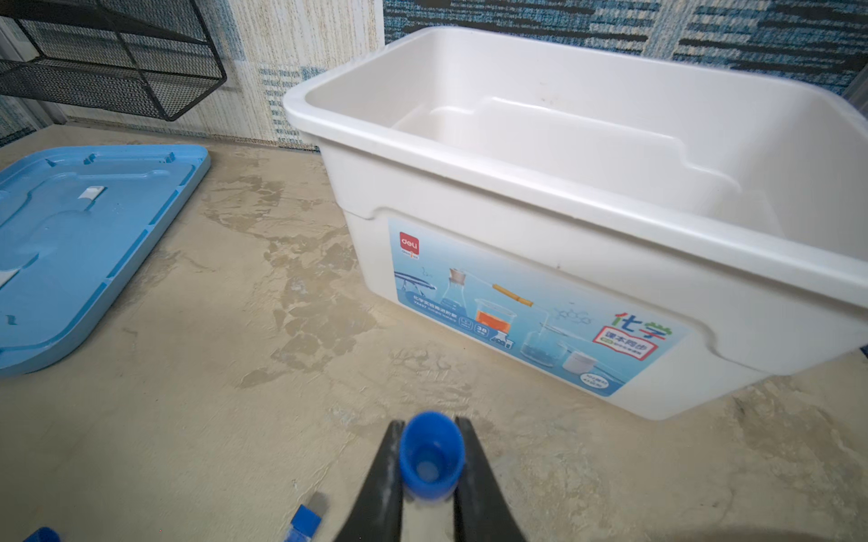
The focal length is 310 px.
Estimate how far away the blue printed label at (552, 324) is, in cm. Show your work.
Actual span ≈ 18.0 cm
Edge pixels: (393, 261), (651, 363)
Apparent span = √((651 - 393)² + (363 - 261)²) = 277 px
Depth = focal length × actual span / apparent span = 310 × 18.0 / 277 = 20.1 cm
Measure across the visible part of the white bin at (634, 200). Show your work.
Actual span ≈ 26.3 cm
Edge pixels: (551, 374), (602, 52)
Apparent span = √((602 - 551)² + (374 - 52)²) = 326 px
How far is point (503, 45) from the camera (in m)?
0.295
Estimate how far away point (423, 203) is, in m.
0.179
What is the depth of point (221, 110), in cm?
50.8
